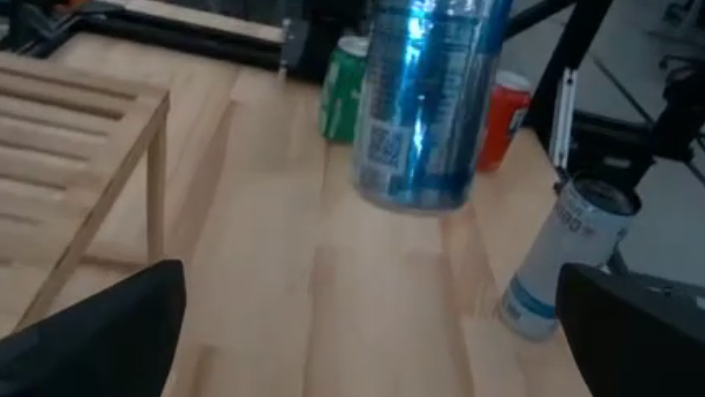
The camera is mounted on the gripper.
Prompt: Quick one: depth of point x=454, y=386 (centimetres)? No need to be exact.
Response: 43 centimetres

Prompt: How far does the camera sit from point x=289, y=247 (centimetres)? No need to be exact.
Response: 51 centimetres

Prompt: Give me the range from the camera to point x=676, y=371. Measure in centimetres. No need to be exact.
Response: 8 centimetres

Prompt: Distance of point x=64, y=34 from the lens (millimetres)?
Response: 734 millimetres

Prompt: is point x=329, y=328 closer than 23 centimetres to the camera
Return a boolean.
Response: false

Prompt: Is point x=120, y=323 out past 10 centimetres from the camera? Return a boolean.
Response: false

